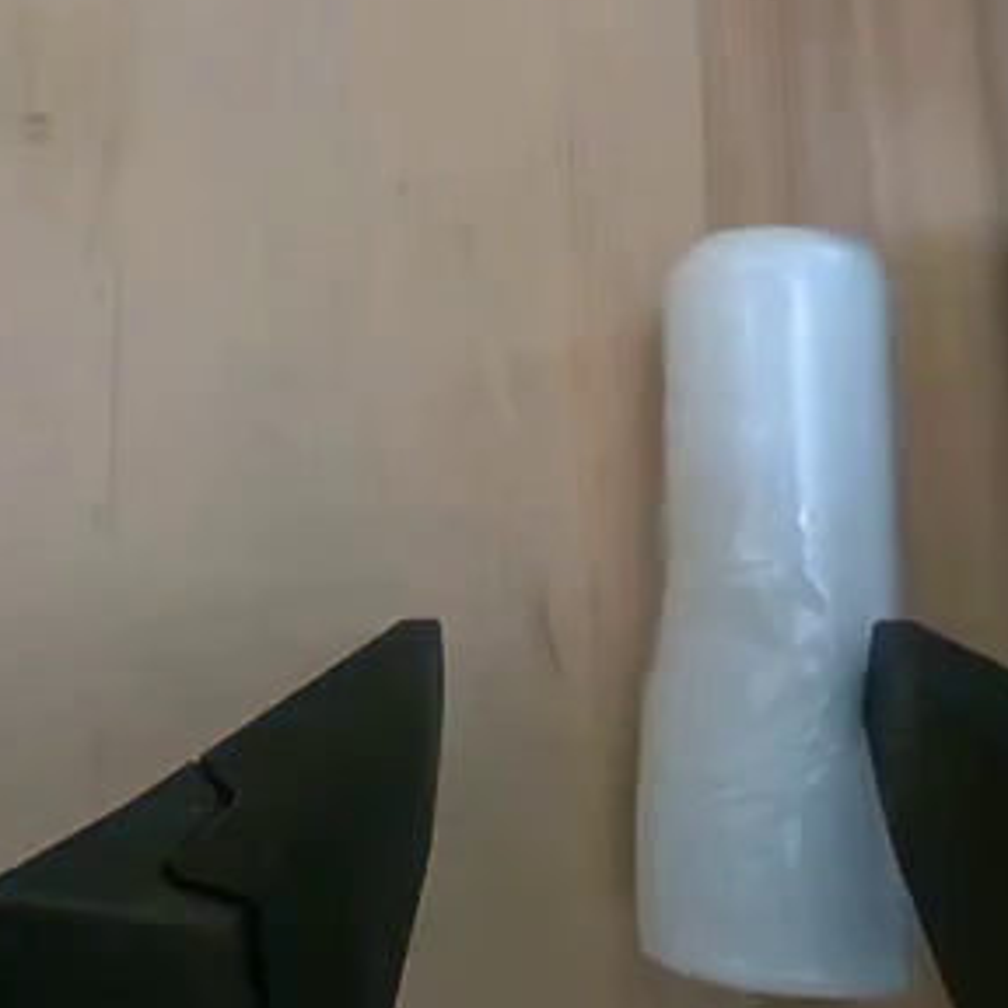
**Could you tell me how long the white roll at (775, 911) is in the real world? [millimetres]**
About 76 millimetres, I think.

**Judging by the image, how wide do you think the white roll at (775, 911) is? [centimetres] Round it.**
About 2 centimetres.

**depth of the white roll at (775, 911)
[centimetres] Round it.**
Approximately 10 centimetres.

